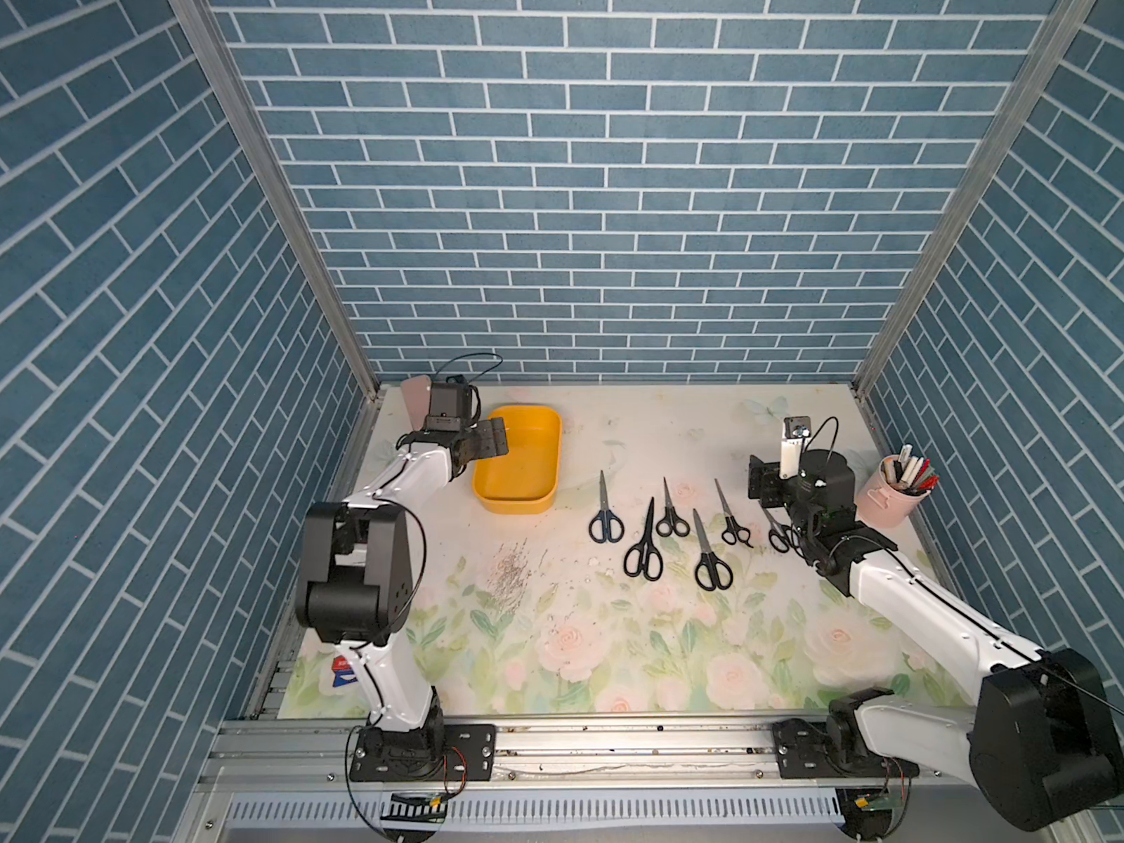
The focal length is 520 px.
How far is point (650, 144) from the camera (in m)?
0.850
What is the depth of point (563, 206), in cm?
93.3
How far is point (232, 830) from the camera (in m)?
0.705
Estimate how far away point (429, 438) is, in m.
0.704
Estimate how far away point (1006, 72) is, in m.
0.784
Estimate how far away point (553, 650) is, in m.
0.851
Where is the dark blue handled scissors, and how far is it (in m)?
(605, 526), 0.991 m
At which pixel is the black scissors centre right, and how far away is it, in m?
(712, 573), 0.930 m
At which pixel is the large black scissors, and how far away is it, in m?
(645, 558), 0.948 m
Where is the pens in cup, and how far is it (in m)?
(915, 473), 0.955 m
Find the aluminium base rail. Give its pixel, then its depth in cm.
(567, 755), 76.7 cm
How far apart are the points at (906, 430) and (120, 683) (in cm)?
135.9
